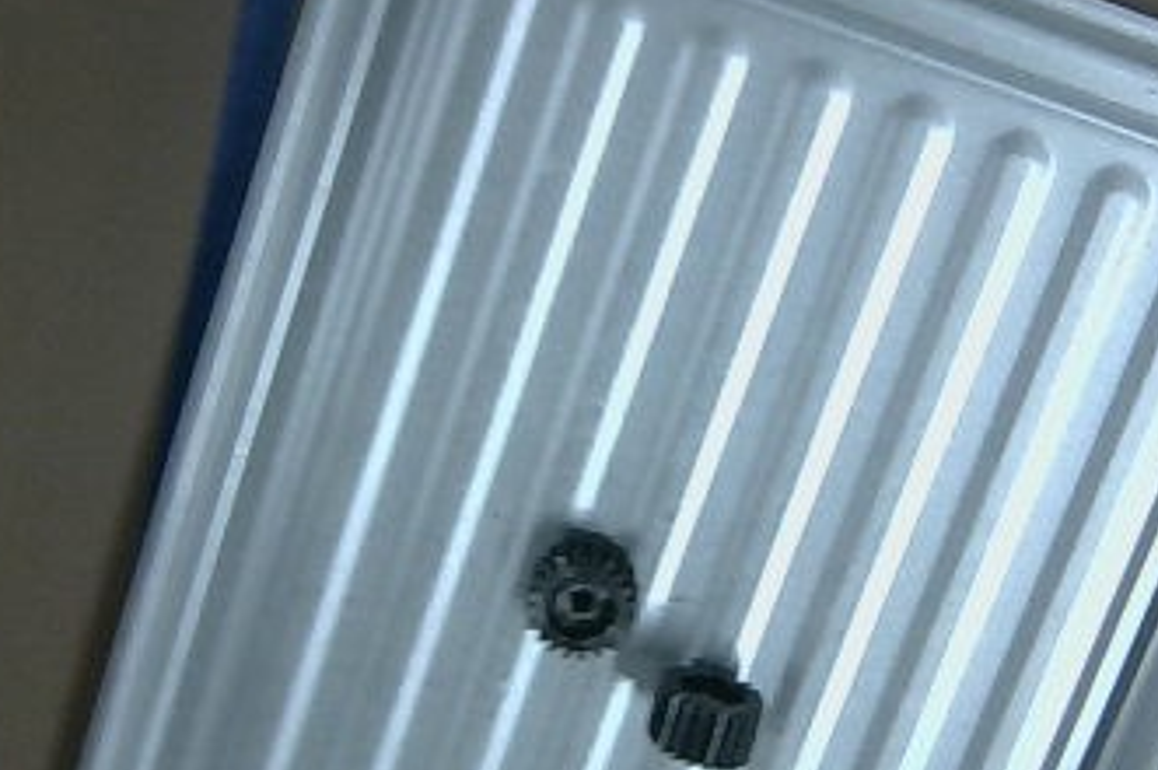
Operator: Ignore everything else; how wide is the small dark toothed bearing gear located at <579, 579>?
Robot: 0.019 meters
